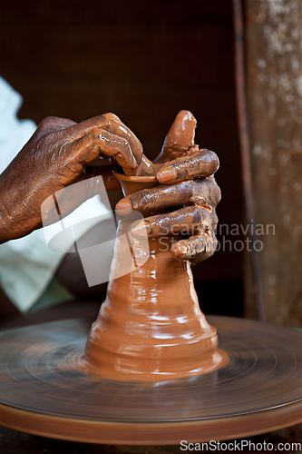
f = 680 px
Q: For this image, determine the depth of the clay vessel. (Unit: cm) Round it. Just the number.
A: 79
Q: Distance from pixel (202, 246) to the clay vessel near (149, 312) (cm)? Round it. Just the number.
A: 10
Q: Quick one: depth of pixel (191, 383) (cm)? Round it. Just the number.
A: 75
